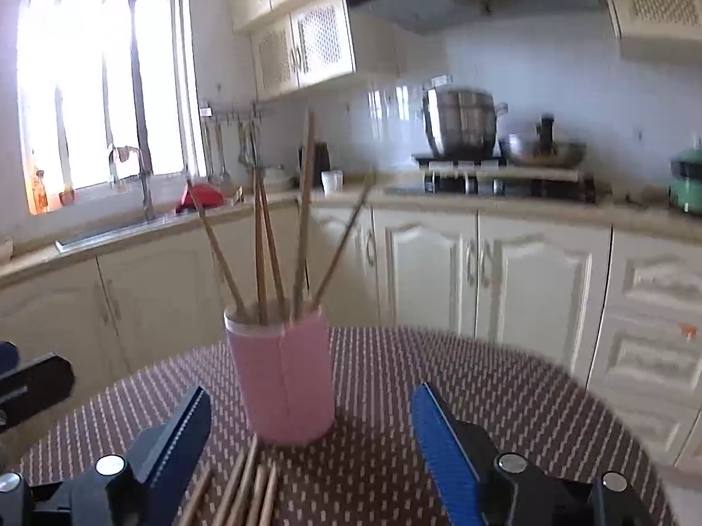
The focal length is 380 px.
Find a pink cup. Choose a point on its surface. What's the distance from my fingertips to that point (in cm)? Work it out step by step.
Where the fingertips would meet: at (316, 396), depth ≈ 12.9 cm
Pink cup: at (283, 364), depth ≈ 27.3 cm
Ahead = object depth − fingertip depth = 27.3 − 12.9 = 14.4 cm
Right of the fingertips ≈ -2.3 cm
Down from the fingertips ≈ 1.6 cm
Total distance = √(ahead² + right² + down²) = √(14.4² + (-2.3)² + 1.6²) = 14.7 cm
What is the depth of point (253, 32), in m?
1.776
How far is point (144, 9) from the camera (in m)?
1.491
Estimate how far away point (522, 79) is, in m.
1.162
